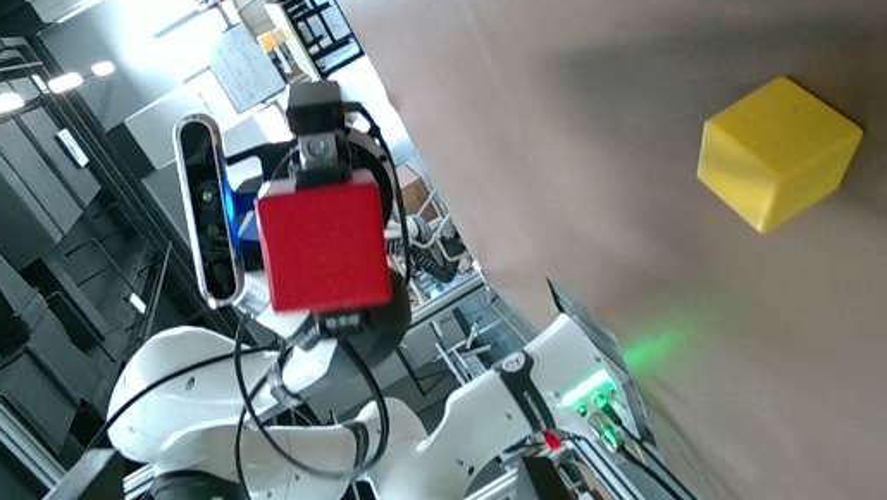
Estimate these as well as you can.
Does the width of the yellow cube exceed 10 cm?
=> No
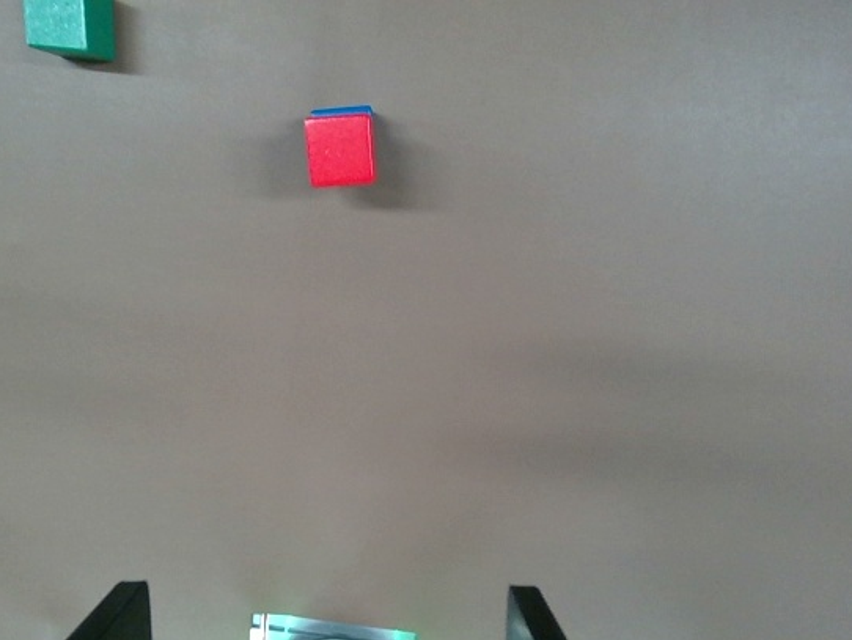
Does the width of the red block exceed 10 cm?
=> No
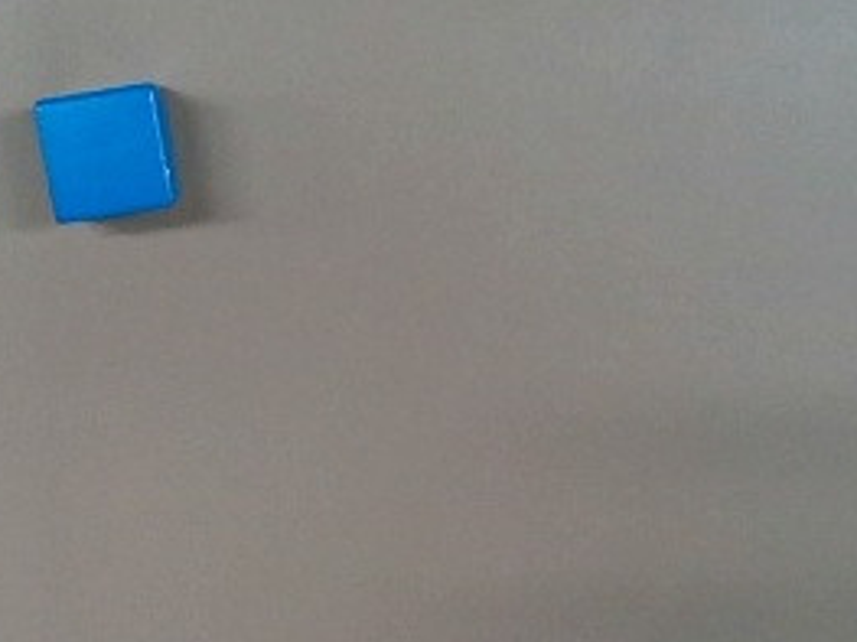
Does the width of the small solid blue cube exceed 2 cm?
=> Yes
